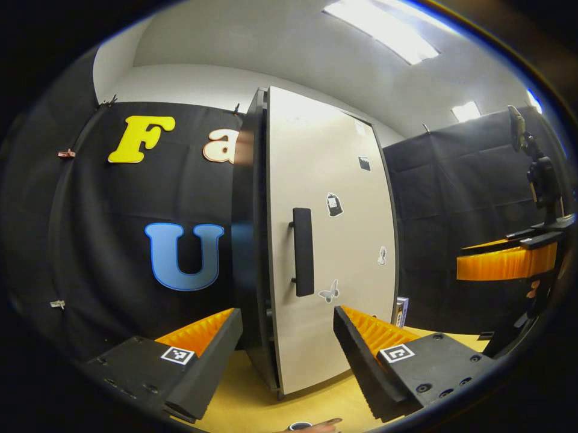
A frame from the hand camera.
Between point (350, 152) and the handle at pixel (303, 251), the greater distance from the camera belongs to point (350, 152).
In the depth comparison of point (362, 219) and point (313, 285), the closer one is point (313, 285).
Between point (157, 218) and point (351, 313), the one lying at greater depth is point (157, 218).
